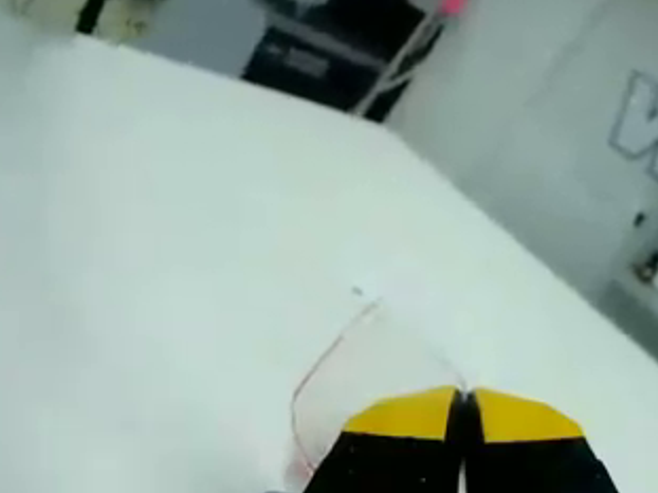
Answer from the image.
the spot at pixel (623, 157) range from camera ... 82.0 inches
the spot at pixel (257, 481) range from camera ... 9.1 inches
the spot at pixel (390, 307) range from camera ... 17.8 inches
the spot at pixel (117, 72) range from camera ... 20.3 inches
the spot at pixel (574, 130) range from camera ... 87.9 inches
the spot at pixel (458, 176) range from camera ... 102.5 inches
